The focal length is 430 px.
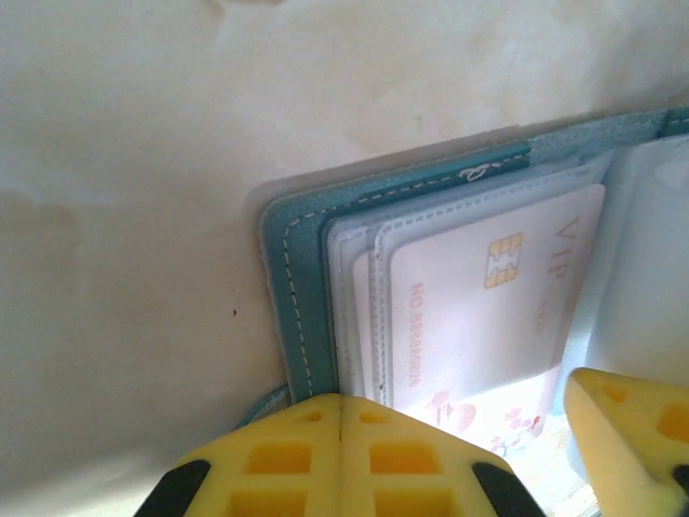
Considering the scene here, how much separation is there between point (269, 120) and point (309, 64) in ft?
0.033

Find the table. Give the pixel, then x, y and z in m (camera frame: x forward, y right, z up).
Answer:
(130,217), at (0.061, -0.030, 0.007)

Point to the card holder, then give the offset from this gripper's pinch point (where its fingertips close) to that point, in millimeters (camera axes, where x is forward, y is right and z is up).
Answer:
(292, 312), offset (-18, -9, 25)

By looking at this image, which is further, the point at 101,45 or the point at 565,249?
the point at 565,249

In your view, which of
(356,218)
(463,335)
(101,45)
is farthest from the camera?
(463,335)

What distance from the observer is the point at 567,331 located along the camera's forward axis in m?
0.111

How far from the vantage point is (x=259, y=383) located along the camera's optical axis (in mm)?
86

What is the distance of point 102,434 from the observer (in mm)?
74

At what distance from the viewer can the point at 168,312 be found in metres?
0.070

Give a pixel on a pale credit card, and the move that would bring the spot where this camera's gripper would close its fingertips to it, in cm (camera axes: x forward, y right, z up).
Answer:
(484, 312), offset (-0.2, 3.1, 2.3)

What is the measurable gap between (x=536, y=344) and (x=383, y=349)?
0.047 metres

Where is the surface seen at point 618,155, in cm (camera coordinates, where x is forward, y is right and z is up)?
(9.4, 6.3, 2.4)

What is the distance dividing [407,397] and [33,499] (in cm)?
7.3

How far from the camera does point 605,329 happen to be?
0.366ft

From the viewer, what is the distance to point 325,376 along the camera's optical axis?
3.37 inches

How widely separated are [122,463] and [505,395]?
0.091m

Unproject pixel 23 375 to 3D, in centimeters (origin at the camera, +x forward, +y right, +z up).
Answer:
(6.4, -4.8, -1.7)

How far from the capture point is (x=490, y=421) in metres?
0.115

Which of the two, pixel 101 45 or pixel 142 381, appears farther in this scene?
pixel 142 381

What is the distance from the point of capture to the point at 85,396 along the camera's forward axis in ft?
0.229
